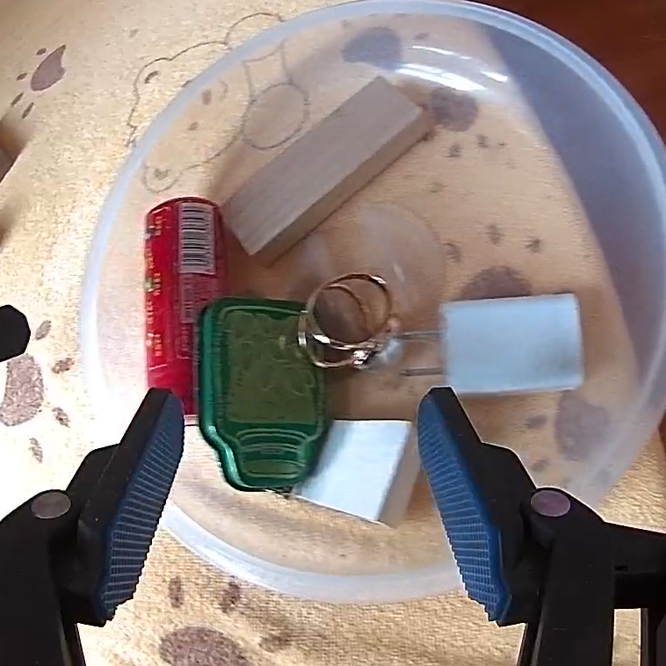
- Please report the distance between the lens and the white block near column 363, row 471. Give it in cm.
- 15.3 centimetres
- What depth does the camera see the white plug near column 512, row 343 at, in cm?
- 15.5 centimetres
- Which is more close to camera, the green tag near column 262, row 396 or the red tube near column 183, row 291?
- the green tag
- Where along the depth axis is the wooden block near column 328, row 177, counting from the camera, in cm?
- 21.1 centimetres
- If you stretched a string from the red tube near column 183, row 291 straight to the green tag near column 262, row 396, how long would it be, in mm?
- 54 millimetres
